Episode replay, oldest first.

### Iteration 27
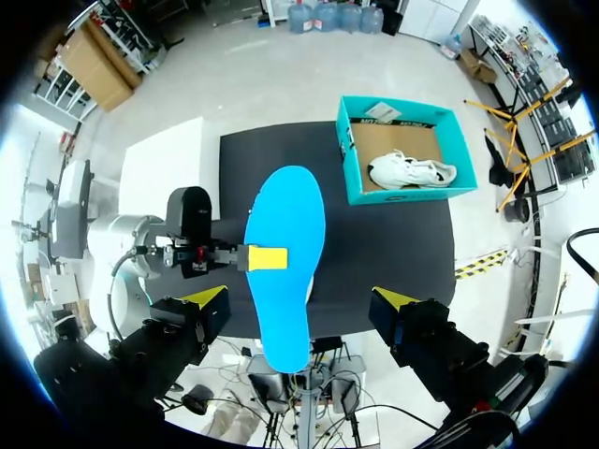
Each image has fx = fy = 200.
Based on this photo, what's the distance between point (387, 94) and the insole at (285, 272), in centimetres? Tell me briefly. About 190 centimetres.

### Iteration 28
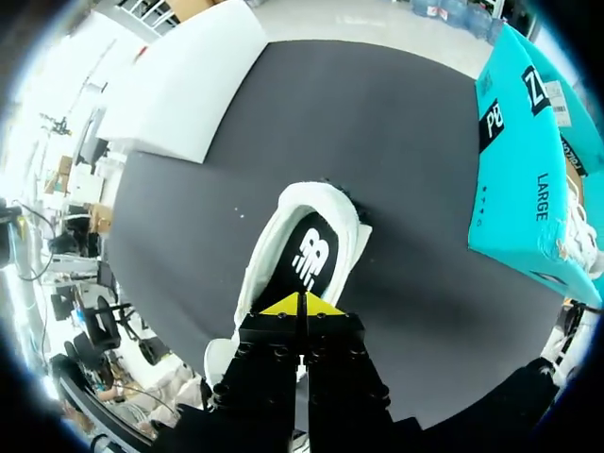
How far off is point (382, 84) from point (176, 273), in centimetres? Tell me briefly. About 46 centimetres.
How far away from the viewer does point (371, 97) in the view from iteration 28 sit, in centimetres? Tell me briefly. Somewhere near 23 centimetres.

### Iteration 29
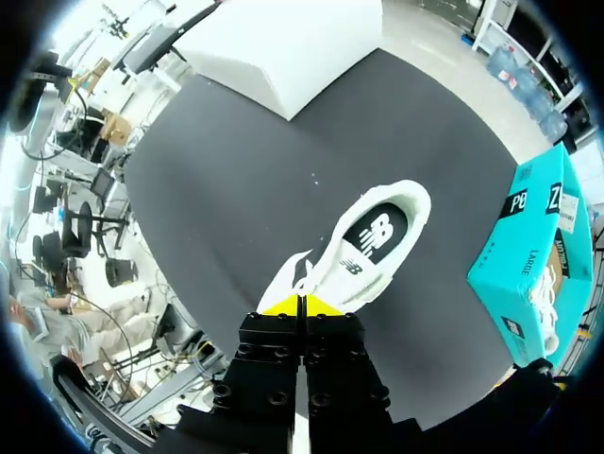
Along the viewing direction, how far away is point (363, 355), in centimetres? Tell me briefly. The depth is 6 centimetres.
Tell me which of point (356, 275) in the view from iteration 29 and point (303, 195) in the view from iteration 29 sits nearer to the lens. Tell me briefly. Point (356, 275) in the view from iteration 29, I think.
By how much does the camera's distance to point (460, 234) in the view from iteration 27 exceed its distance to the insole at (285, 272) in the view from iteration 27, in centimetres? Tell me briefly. Around 110 centimetres, I think.
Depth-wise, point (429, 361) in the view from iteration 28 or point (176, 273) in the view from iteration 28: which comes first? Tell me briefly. That's point (429, 361) in the view from iteration 28.
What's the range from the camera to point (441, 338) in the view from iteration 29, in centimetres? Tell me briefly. 24 centimetres from the camera.
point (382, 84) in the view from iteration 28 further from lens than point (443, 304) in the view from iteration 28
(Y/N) Y
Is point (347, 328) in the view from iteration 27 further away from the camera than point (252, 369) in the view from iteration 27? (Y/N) N
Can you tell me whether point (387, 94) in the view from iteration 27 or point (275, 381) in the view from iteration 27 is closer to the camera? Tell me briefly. Point (275, 381) in the view from iteration 27 is closest.
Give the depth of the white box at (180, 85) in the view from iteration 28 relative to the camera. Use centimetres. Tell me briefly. Somewhere near 19 centimetres.
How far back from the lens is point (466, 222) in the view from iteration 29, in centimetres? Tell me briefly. Approximately 25 centimetres.
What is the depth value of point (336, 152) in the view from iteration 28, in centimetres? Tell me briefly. About 24 centimetres from the camera.
